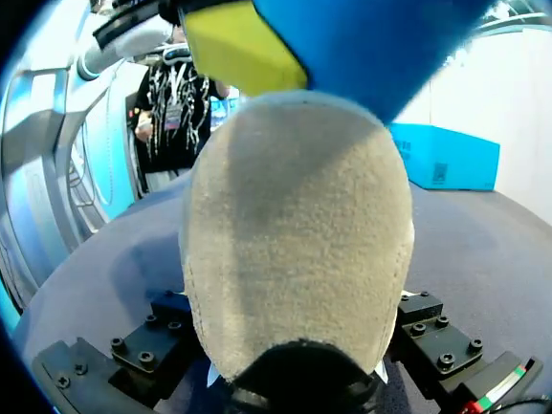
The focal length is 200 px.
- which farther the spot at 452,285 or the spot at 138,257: The spot at 138,257
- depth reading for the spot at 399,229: 5 centimetres
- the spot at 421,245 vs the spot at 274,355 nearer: The spot at 274,355
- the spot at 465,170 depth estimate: 31 centimetres
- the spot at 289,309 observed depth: 5 centimetres
